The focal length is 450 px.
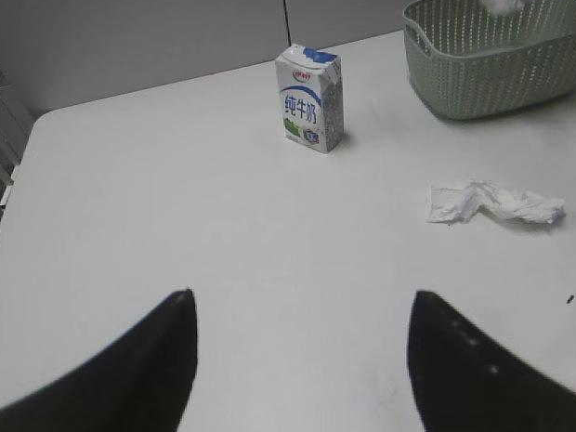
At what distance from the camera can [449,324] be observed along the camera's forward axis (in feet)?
0.32

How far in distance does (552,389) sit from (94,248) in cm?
45.8

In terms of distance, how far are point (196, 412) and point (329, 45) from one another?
1.921 ft

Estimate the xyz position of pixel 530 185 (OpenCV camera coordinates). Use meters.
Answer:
(0.251, -0.032, 0.470)

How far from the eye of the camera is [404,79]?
0.63 metres

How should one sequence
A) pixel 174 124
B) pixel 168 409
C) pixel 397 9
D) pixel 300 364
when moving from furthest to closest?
1. pixel 397 9
2. pixel 174 124
3. pixel 300 364
4. pixel 168 409

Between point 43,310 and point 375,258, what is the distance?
0.31 metres

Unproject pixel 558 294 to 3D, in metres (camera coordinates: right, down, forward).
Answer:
(0.227, 0.066, 0.385)

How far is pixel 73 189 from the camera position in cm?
53.3

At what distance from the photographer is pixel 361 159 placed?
0.52 metres

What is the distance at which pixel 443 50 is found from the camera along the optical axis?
0.64 meters

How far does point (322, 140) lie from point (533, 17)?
0.34m

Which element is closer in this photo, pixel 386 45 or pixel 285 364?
pixel 285 364

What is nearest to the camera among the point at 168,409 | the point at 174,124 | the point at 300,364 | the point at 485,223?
the point at 168,409

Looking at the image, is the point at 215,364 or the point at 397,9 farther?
the point at 397,9

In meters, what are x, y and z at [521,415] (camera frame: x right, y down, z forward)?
(0.034, 0.029, 0.067)

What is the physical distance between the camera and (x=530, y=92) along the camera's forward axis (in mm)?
510

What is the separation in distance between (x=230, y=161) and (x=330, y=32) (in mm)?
318

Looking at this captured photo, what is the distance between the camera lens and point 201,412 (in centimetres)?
34.7

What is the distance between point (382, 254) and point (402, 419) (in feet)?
0.48

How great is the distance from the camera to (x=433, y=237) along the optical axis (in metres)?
0.44

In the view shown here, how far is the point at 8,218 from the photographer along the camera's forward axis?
0.51 m

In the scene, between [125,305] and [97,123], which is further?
[97,123]
